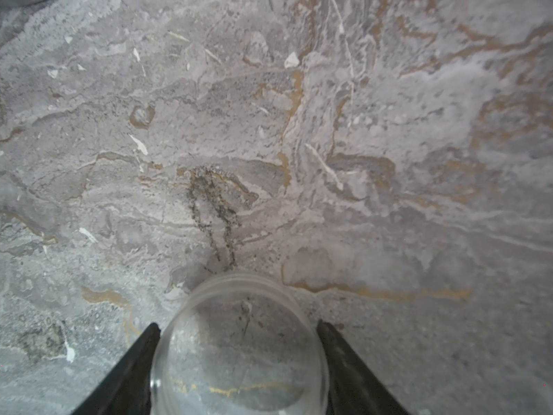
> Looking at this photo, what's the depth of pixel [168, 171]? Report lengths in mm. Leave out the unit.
109
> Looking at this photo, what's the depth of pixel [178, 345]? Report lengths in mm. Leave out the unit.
109
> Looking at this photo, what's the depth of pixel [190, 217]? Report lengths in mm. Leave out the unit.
109
